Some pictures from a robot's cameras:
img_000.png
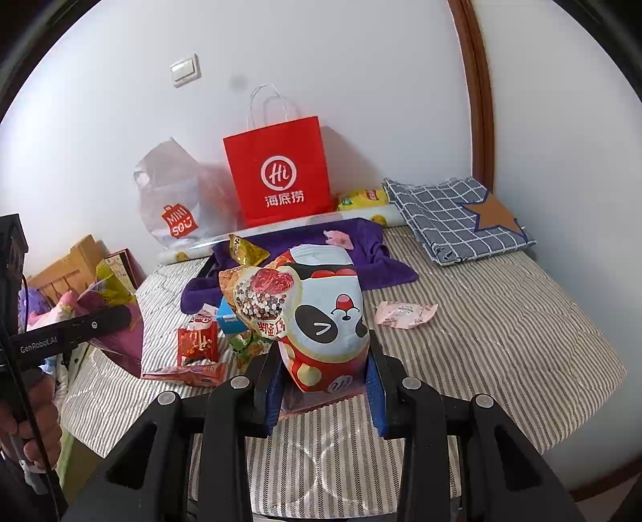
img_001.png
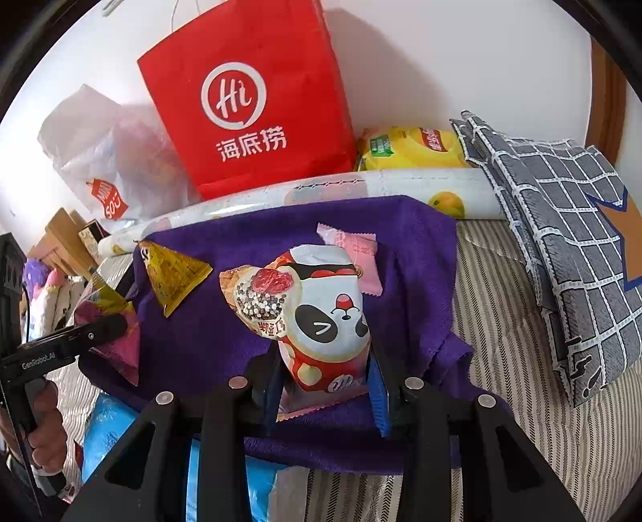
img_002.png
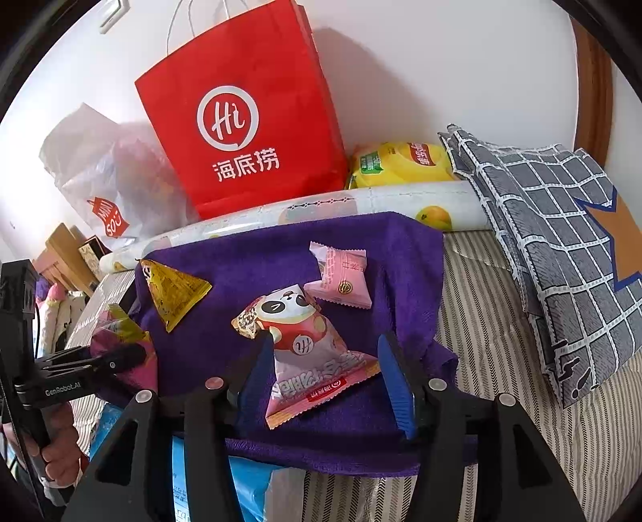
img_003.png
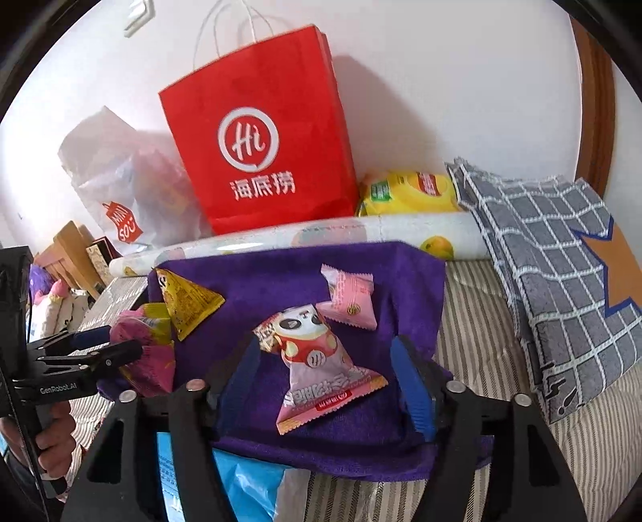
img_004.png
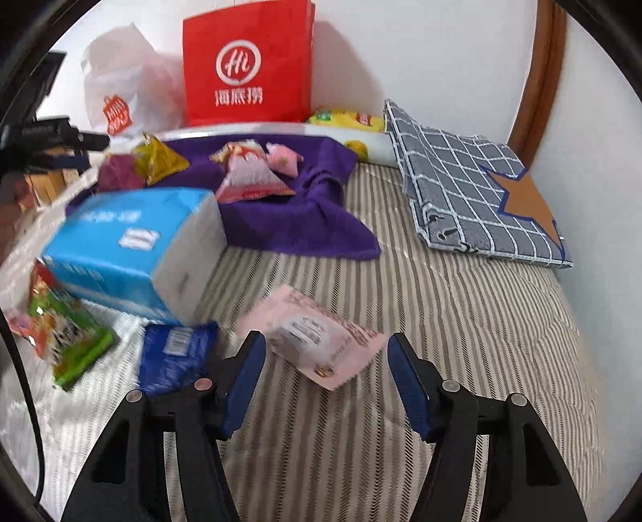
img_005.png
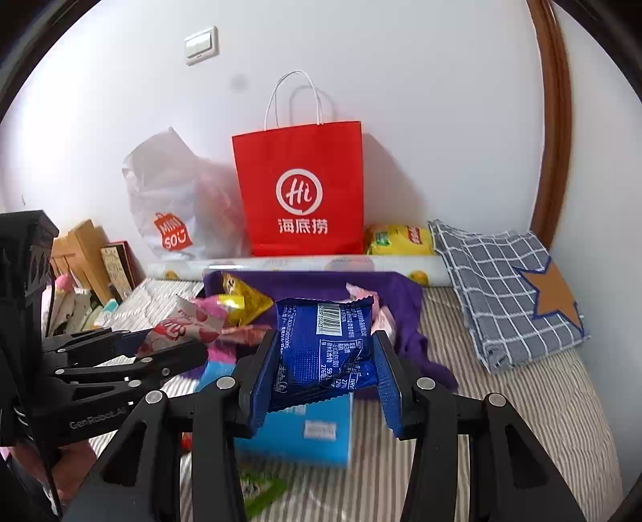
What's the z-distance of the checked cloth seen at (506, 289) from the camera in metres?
0.335
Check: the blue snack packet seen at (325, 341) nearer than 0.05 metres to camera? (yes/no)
No
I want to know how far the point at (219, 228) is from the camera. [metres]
0.464
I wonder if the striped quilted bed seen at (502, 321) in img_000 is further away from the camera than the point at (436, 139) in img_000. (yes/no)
No
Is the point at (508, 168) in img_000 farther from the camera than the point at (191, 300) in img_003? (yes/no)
Yes
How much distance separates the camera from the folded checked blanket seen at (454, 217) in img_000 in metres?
0.475
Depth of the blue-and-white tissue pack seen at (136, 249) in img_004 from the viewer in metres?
0.106
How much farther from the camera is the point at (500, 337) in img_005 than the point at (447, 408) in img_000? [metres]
0.195
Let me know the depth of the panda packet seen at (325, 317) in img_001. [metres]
0.087
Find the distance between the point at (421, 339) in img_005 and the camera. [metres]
0.267
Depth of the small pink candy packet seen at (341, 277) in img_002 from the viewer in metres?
0.193
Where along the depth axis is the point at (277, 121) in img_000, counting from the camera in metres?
0.551
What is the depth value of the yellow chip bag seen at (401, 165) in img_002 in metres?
0.277
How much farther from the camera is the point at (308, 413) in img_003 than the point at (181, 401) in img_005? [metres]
0.078
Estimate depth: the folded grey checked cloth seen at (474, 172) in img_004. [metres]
0.298
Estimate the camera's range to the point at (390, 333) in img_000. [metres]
0.291
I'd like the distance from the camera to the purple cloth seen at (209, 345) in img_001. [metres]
0.183
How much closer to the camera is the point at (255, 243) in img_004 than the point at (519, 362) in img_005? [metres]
0.040
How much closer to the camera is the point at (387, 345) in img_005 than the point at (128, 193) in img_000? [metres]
0.519
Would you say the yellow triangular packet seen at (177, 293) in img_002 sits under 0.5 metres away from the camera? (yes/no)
Yes
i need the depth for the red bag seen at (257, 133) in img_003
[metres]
0.247
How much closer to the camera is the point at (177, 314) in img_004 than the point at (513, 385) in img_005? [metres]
0.099
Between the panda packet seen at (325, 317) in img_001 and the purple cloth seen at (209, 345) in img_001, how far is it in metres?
0.144
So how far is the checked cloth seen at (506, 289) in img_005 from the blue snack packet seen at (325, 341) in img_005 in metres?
0.378
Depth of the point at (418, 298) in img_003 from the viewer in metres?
0.189
